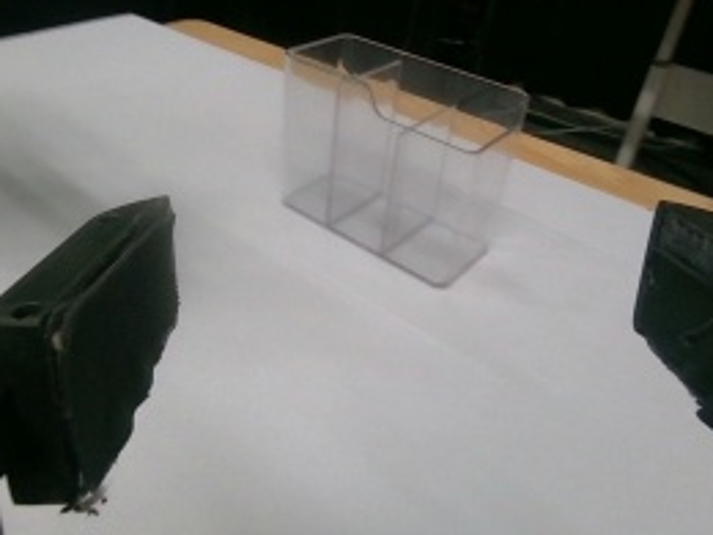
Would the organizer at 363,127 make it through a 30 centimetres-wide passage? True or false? true
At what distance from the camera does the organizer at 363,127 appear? 12.6 inches
